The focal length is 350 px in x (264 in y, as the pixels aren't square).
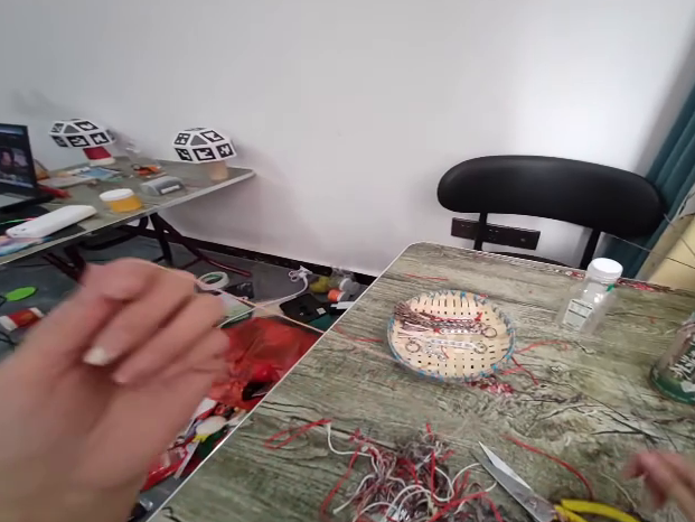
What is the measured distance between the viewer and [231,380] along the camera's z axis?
115.5cm

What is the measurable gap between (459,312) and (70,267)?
1346mm

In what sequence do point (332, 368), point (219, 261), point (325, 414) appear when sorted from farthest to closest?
point (219, 261)
point (332, 368)
point (325, 414)

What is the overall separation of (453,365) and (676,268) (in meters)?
0.48

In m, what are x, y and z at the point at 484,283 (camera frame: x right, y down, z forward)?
(0.251, 0.058, 0.621)

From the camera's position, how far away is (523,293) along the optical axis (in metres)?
0.58

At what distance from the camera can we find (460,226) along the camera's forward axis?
1021 millimetres

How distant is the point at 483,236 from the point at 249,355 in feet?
2.84

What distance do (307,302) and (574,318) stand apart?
1.05 metres

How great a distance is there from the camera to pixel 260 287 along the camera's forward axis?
5.467ft

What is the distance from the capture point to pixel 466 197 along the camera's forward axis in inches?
30.89

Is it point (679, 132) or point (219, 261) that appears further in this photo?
point (219, 261)

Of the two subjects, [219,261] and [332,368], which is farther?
[219,261]

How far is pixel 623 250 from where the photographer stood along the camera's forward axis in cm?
70.5

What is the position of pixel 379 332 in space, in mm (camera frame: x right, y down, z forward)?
(55, 148, 577)

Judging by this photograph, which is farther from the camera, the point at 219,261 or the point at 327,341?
the point at 219,261

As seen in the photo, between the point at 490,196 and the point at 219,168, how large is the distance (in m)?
0.91

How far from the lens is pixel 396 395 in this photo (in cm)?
47.6

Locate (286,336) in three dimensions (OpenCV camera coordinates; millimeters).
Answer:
(-181, 327, 1319)

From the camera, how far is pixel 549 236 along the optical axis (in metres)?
0.90

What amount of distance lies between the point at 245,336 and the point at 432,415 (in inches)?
37.69

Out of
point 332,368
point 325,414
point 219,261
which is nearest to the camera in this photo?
point 325,414

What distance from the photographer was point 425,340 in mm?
533
